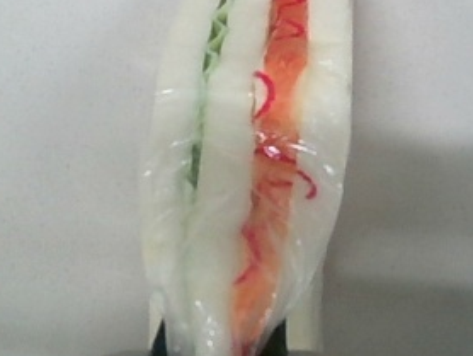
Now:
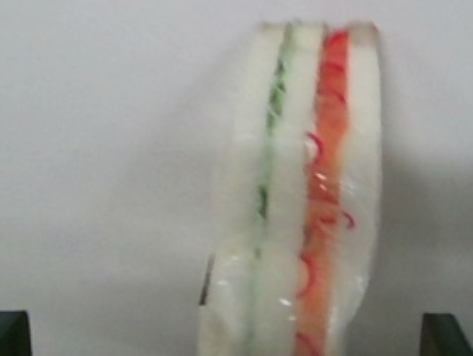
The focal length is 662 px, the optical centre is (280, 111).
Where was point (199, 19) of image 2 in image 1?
[158, 39]
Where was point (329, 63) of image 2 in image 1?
moved
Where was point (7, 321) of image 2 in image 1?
on the gripper
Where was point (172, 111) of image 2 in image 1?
[134, 148]
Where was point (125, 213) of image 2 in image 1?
[88, 268]
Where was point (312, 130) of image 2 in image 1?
moved
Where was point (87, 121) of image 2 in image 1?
[37, 165]
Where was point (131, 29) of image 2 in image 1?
[80, 56]
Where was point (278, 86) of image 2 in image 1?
moved
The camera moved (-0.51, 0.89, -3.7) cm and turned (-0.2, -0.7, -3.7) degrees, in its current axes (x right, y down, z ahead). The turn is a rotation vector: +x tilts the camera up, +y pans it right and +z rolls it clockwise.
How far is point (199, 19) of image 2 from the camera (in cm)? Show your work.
Match in image 1: (158, 39)
Lens distortion: small
Corrected for the turn = (158, 39) rotated by (0.2, 0.7, 3.7) degrees = (171, 29)
Disparity in x = 171 - 199 = -28 px
Pixels from centre = 171 - 280 = -109 px
Depth = (focal length * move right - pixels from centre * move ahead) / disparity = (662 * (-0.51) - (-109) * (-3.7)) / (-28) = (-337.62 - 403.3) / (-28) = -740.92 / (-28) = 26.5 cm
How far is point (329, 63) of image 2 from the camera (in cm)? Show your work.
Match in image 1: it moved, so can't triangulate
Depth by eye: about 24.4 cm
